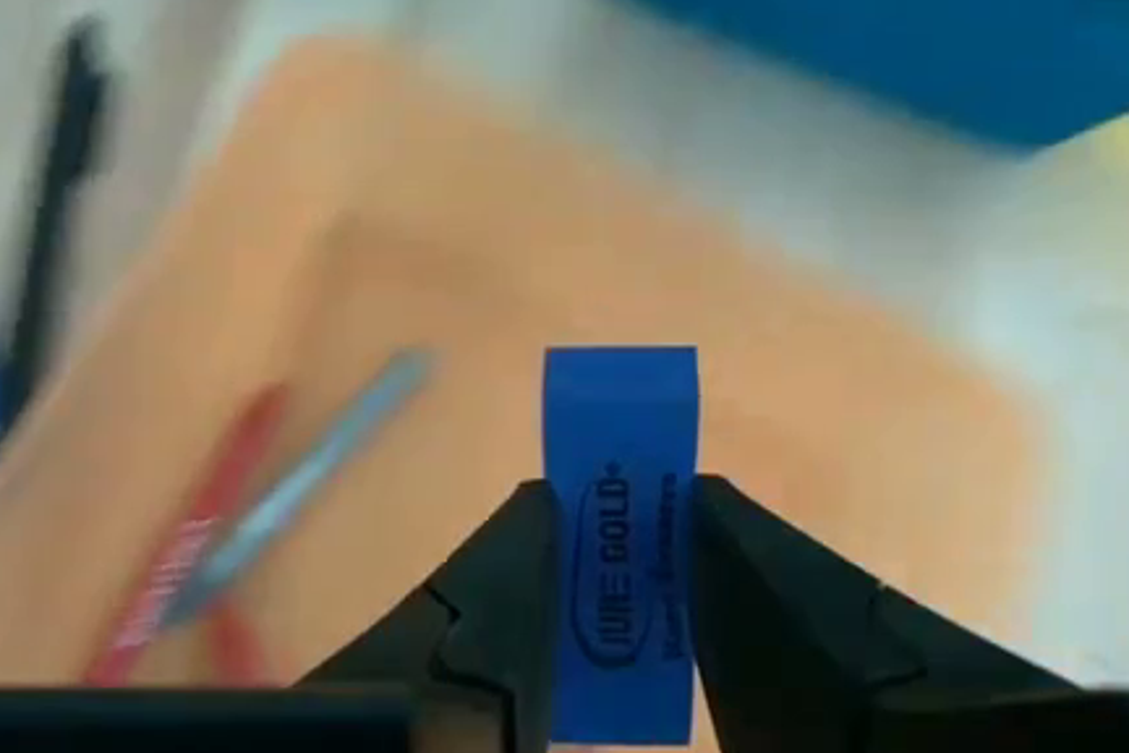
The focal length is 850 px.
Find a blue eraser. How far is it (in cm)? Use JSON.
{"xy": [623, 534], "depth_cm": 10.1}
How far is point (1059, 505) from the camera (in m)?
0.257
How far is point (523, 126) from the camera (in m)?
0.251
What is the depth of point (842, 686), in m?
0.060
